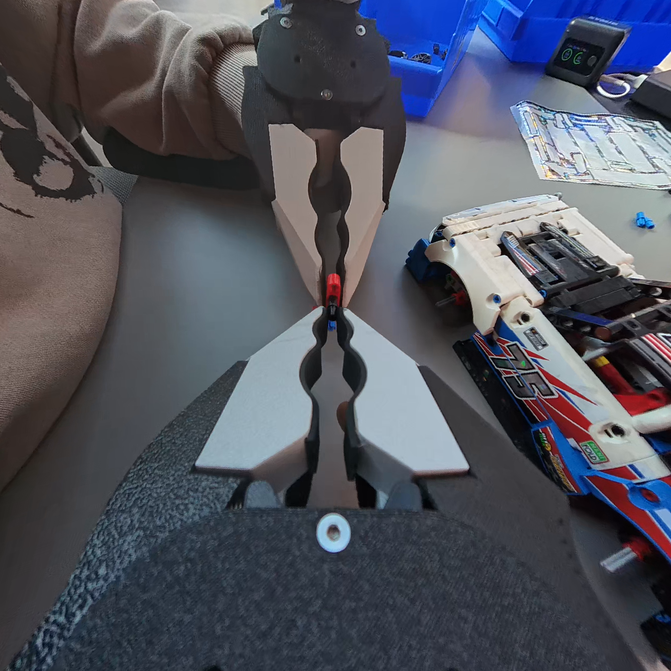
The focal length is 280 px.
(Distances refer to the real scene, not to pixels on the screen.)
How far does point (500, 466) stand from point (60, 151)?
32.2cm

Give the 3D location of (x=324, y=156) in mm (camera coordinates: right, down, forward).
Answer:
(-7, -117, 184)

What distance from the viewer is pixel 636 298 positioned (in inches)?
6.30

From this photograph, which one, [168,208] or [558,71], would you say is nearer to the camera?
[168,208]

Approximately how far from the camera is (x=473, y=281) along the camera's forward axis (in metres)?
0.171

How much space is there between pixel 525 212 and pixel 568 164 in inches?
8.05

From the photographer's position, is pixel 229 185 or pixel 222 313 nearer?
pixel 222 313

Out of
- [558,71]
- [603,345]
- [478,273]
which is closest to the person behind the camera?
[603,345]

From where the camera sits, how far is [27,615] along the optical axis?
0.122 meters

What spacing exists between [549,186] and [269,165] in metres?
0.304

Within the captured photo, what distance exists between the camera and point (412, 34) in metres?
0.484

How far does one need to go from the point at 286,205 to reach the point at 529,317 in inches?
5.78

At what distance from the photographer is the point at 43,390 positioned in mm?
156

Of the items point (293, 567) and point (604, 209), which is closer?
point (293, 567)

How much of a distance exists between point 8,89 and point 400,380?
0.304 meters

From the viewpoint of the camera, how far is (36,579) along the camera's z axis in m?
0.127

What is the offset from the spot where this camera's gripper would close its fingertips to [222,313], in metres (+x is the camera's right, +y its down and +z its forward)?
(-0.081, -0.001, 0.049)

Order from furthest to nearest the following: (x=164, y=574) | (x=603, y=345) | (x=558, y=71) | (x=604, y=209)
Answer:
(x=558, y=71) > (x=604, y=209) > (x=603, y=345) > (x=164, y=574)

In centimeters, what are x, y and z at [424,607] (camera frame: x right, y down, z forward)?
(1.3, 4.0, 4.1)

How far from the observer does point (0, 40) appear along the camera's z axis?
20.1 cm

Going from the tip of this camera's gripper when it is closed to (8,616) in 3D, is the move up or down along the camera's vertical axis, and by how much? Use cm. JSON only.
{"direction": "down", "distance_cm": 13.5}

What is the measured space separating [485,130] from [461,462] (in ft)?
1.408

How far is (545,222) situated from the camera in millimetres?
195

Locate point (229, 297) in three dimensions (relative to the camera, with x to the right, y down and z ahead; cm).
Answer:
(-7.9, -2.8, 20.8)

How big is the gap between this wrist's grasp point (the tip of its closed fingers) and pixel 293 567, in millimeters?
119

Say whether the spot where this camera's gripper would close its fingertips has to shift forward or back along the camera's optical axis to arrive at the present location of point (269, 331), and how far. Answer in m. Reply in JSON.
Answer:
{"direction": "forward", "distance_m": 0.044}

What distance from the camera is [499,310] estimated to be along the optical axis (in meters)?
0.161
